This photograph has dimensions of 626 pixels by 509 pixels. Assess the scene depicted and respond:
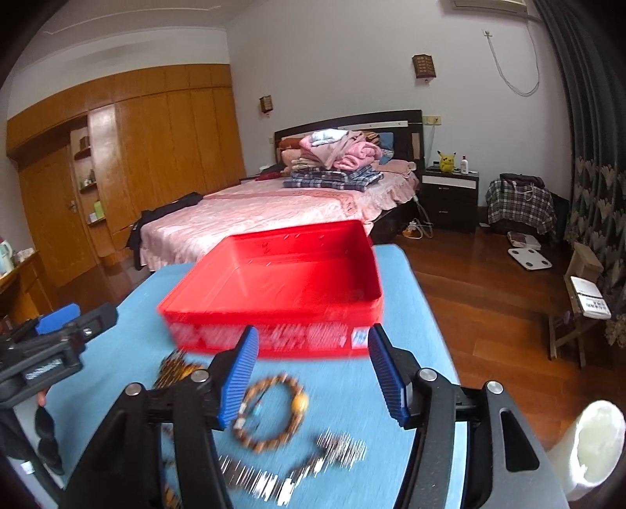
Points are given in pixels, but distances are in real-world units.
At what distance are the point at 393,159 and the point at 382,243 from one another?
37.44 inches

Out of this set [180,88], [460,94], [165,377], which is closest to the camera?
[165,377]

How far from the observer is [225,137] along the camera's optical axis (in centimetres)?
317.6

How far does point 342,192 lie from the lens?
49.59 inches

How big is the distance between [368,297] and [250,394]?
0.175 meters

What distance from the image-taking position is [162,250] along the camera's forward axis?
3.584 feet

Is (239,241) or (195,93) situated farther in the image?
(195,93)

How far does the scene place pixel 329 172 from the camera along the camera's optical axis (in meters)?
1.336

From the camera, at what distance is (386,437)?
5.75 inches

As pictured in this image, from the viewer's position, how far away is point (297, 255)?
1.405 feet

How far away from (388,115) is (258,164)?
2165 mm

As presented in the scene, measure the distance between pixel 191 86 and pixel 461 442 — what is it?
4082 millimetres

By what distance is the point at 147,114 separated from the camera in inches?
83.33

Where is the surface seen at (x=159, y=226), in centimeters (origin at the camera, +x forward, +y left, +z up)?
(121.6, 92.3, 24.2)

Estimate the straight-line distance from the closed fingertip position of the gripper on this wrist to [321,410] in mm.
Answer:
101

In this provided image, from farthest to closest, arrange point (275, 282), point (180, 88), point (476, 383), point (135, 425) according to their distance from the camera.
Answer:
point (180, 88) > point (476, 383) > point (275, 282) > point (135, 425)

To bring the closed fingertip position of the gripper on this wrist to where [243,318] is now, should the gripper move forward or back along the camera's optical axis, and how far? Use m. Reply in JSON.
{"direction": "forward", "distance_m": 0.084}

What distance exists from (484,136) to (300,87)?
7.023 ft

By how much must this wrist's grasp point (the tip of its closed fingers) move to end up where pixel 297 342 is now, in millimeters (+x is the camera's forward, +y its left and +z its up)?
(91, 15, -34)

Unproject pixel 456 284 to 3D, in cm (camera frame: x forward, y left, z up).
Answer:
(111.9, -76.5, -9.3)

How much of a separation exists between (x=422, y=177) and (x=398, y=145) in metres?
0.522

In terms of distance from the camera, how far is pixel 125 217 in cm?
232.2

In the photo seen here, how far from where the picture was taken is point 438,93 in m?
1.539

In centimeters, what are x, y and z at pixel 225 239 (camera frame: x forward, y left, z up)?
(41.1, 15.7, 5.0)

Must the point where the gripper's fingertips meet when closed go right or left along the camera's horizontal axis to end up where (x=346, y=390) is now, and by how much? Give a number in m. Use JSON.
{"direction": "right", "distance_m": 0.029}

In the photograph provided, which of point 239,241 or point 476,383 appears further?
point 476,383

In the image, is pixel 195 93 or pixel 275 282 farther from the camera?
pixel 195 93
